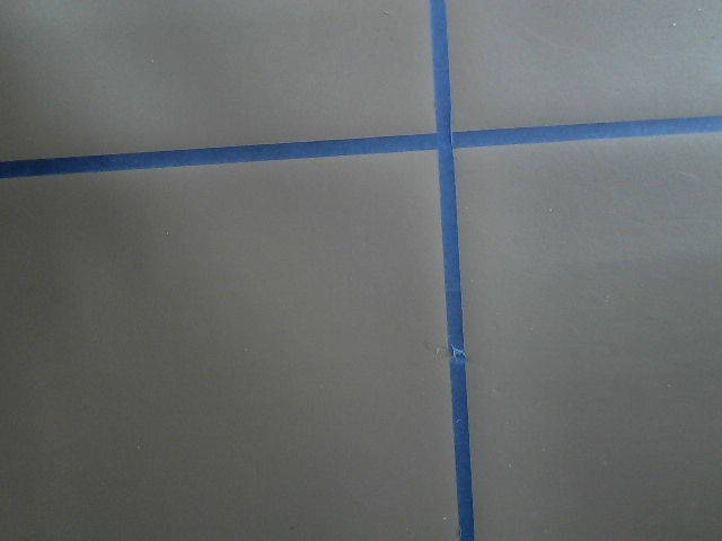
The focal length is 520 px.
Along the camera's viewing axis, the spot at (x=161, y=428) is 33.2 centimeters out.
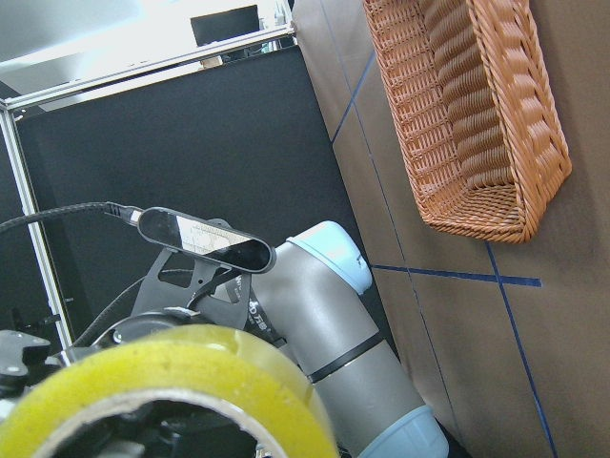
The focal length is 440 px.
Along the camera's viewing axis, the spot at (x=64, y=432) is 17.6 centimeters out.
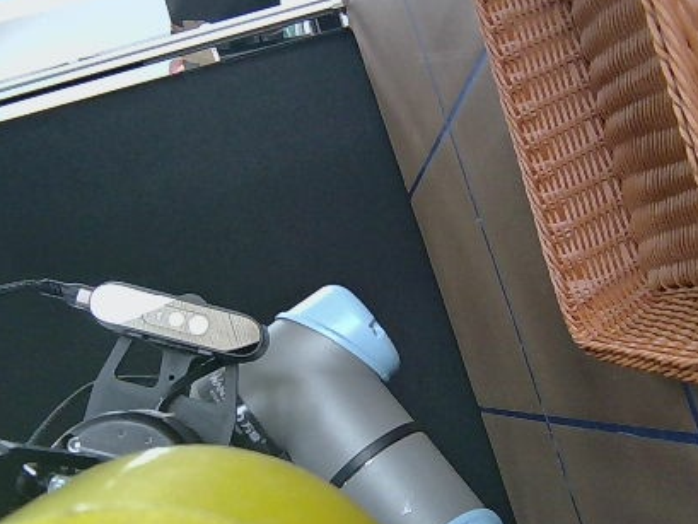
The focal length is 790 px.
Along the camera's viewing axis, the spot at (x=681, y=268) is 52.2 centimeters out.
